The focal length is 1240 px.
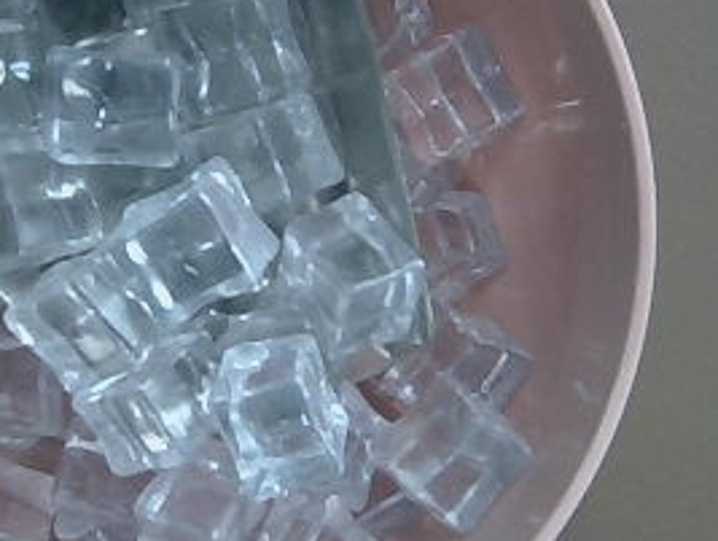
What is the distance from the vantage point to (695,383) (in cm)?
34.9

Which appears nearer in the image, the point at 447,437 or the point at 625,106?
the point at 625,106

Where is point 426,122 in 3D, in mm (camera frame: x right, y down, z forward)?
(15, -34, 287)

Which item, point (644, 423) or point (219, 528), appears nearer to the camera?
point (219, 528)

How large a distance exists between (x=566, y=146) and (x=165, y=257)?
0.300 feet

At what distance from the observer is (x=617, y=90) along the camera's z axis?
0.807ft

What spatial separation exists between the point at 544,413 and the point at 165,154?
97 mm

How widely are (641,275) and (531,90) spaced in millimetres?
56

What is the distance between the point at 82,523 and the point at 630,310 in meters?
0.127

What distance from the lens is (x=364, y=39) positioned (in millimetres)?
231

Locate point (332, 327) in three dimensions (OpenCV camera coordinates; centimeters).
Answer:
(-0.5, 1.1, 24.6)

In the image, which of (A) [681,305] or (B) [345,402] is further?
(A) [681,305]

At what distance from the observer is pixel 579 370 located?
0.261m

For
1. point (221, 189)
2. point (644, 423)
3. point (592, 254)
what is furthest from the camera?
point (644, 423)

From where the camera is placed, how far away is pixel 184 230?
0.776 ft

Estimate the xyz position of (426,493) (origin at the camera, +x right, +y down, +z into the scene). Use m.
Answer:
(0.014, 0.047, 0.265)

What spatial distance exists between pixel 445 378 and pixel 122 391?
6.9cm

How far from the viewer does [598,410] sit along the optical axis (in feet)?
0.816

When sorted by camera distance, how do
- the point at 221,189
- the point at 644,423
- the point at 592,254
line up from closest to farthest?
the point at 221,189 < the point at 592,254 < the point at 644,423

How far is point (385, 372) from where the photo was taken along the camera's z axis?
0.266 m

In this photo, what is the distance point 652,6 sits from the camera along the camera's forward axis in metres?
0.345

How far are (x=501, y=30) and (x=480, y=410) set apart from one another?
84mm

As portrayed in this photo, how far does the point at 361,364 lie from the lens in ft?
0.845
